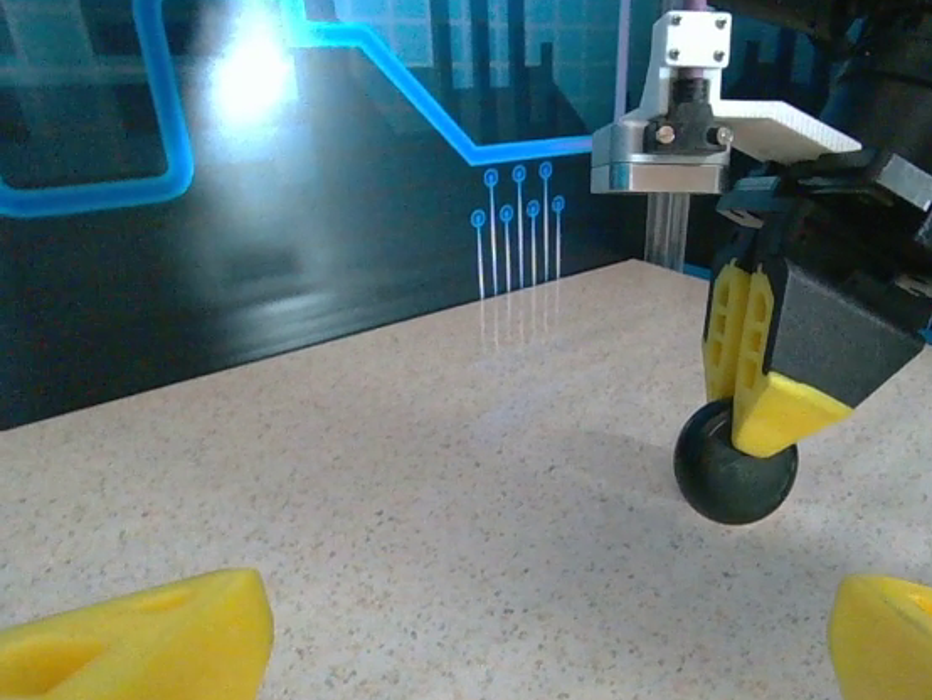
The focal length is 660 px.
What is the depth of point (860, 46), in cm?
22.8
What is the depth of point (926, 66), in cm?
20.7
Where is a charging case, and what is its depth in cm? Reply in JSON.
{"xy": [727, 478], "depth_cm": 24.2}
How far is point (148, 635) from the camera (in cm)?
7.1
